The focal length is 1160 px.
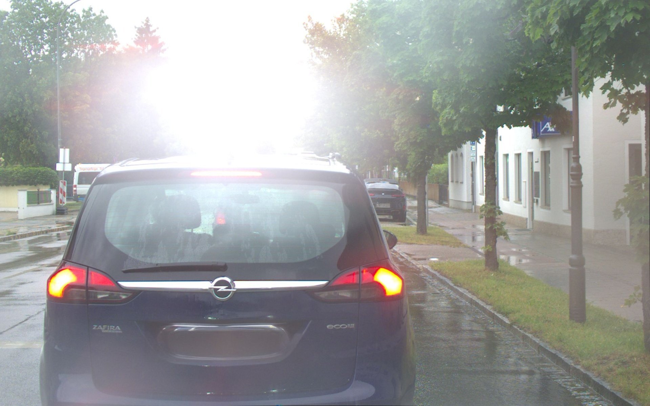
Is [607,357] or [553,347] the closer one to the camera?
[607,357]

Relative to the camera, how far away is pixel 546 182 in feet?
113

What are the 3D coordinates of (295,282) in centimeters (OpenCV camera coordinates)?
(-12, 36, 503)

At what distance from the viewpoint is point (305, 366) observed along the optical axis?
197 inches

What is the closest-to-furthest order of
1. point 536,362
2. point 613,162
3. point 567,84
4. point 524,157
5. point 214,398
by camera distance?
point 214,398 → point 536,362 → point 567,84 → point 613,162 → point 524,157

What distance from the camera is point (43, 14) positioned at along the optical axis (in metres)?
57.6

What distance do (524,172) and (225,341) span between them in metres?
34.4

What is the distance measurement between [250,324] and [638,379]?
4031 mm

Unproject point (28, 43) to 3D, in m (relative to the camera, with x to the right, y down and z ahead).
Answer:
(-14.56, -7.65, 57.33)

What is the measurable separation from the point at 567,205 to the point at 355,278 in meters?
26.6

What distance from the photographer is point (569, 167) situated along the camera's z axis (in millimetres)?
30610

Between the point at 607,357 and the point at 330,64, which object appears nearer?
the point at 607,357

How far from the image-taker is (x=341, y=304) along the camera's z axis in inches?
200

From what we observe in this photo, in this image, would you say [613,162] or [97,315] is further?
[613,162]

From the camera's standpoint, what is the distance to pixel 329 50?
198 feet

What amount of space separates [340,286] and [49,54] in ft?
178

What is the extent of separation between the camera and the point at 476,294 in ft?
48.7

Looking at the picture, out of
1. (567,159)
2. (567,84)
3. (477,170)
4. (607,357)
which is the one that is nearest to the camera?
(607,357)

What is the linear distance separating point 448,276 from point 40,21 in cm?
4491

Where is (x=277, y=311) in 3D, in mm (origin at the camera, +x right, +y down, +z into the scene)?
(-198, 486, 5023)

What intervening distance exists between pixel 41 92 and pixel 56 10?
4.17m

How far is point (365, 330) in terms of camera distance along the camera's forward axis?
5.07m

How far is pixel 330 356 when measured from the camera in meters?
5.01
